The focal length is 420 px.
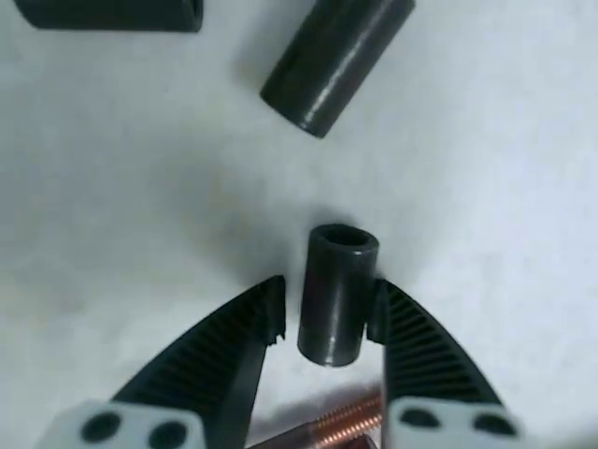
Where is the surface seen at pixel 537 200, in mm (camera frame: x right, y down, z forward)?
(66, -7, 122)

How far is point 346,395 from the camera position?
0.459 feet

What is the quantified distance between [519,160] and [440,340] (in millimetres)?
56

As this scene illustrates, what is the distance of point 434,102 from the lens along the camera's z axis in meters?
0.110

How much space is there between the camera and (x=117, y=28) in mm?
98

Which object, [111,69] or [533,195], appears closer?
[111,69]

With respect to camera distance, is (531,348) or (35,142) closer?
(35,142)

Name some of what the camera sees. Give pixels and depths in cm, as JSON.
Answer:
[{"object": "copper-coloured bolt", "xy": [321, 428], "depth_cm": 13.8}, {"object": "sleeve", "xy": [339, 296], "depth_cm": 11.0}]

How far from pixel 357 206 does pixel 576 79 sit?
6.6 centimetres

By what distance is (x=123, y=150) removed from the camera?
106 mm

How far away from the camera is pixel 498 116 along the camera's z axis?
0.371 feet

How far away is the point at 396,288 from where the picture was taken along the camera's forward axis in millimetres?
118

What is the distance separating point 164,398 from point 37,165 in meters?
0.068

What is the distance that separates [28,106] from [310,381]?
0.361 feet

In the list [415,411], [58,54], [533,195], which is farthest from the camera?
[533,195]

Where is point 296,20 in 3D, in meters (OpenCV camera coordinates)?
(-0.003, -0.049, 0.101)

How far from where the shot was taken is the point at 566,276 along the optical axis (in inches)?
5.16

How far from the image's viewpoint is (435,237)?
123mm
